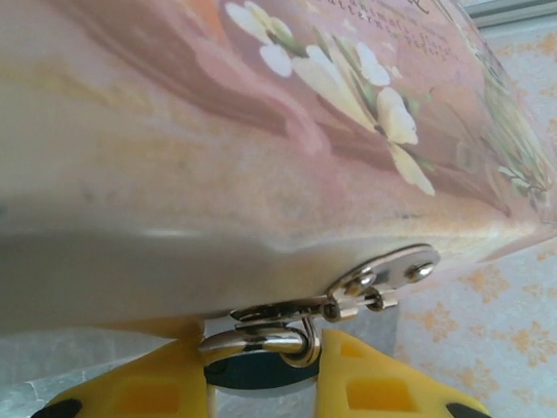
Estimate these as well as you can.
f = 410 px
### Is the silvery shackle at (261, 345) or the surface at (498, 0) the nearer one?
Going with the silvery shackle at (261, 345).

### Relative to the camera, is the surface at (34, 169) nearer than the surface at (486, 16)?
Yes.

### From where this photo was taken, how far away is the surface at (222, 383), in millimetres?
The depth is 72 mm.

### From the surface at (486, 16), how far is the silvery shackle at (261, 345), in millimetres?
It's about 730 mm.

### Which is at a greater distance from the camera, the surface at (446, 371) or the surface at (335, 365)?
The surface at (446, 371) is deeper.

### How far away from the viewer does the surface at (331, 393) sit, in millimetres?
I'd estimate 68 mm.

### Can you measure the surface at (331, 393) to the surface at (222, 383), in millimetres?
Around 19 mm.

